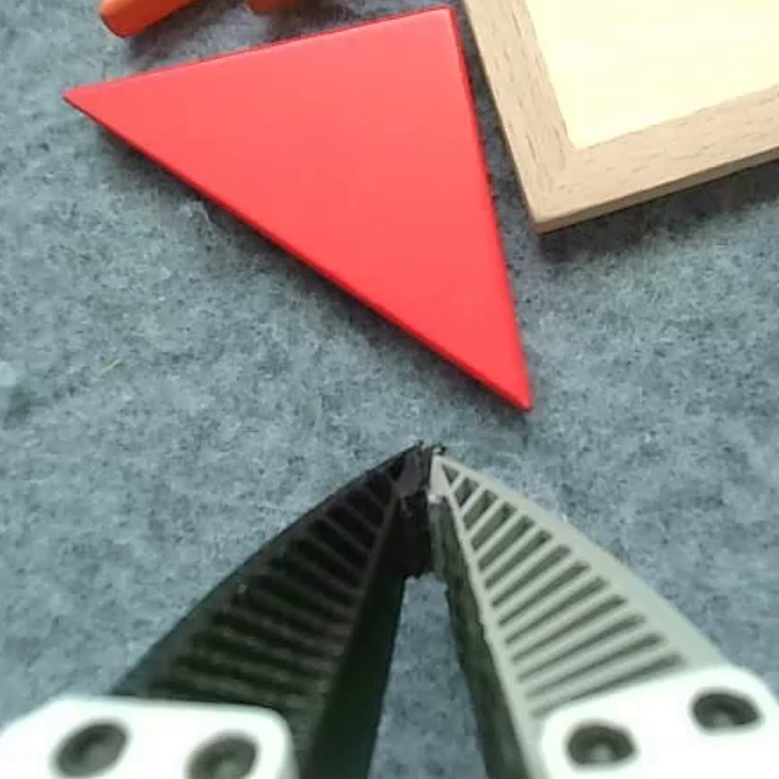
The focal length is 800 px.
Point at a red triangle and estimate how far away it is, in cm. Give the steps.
Location: (335, 139)
Opposite edges: (295, 253), (454, 18)
Apparent size = sqrt((454 - 295)^2 + (253 - 18)^2) = 284 px
True size ≈ 4.6 cm
Depth = focal length * true size / apparent size = 800 * 4.6 / 284 = 13.0 cm
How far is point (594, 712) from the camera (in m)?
0.074
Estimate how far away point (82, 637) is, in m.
0.138
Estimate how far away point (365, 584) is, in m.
0.100
